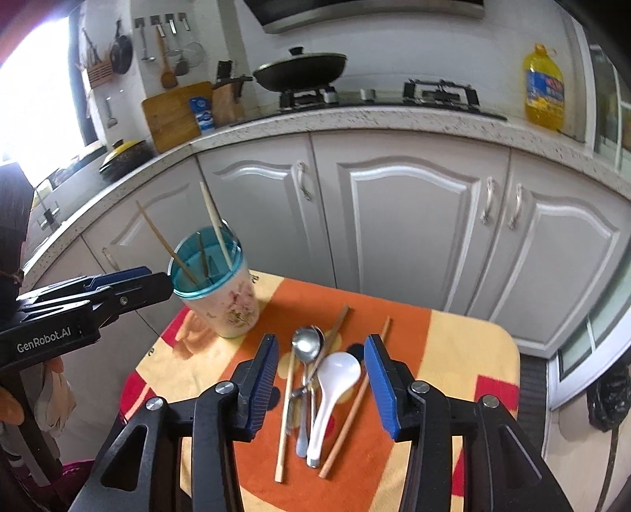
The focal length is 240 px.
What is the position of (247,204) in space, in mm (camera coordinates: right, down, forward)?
(-230, -248, 752)

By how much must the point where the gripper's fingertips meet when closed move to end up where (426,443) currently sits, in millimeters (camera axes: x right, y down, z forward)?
(29, 9, -77)

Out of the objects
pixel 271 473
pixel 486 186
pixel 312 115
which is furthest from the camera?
pixel 312 115

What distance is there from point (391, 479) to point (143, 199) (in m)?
0.84

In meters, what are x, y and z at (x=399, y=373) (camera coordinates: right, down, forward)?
(0.032, 0.038, 0.088)

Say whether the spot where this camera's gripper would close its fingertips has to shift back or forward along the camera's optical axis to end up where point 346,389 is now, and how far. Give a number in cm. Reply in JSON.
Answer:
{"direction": "forward", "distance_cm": 15.2}

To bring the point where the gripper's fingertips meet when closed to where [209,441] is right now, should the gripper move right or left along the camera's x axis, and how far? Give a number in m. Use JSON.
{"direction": "left", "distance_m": 0.032}

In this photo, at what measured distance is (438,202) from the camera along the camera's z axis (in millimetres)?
475

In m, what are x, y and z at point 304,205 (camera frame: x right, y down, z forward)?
(-0.037, -0.206, 0.654)

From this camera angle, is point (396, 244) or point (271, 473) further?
point (396, 244)

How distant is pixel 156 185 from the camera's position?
590 mm

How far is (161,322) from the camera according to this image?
0.71 metres

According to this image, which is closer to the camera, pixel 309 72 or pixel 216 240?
pixel 216 240

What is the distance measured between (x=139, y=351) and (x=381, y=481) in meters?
0.81

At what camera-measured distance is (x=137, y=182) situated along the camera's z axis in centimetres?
51.0

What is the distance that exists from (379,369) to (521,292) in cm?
67.4

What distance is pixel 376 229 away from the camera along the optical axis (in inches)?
23.90

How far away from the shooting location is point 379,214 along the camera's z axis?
1.877ft

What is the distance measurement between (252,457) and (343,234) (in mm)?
578

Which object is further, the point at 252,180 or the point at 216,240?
the point at 252,180

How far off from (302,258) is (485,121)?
2.204 feet

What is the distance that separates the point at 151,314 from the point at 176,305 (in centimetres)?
11.0

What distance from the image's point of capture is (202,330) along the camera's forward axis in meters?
0.39

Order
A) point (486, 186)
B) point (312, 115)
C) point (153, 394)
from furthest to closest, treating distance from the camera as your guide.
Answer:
point (312, 115)
point (486, 186)
point (153, 394)

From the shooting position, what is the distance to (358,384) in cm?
28.4

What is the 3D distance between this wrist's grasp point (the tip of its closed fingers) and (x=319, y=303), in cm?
26.5

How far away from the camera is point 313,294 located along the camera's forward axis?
41.0cm
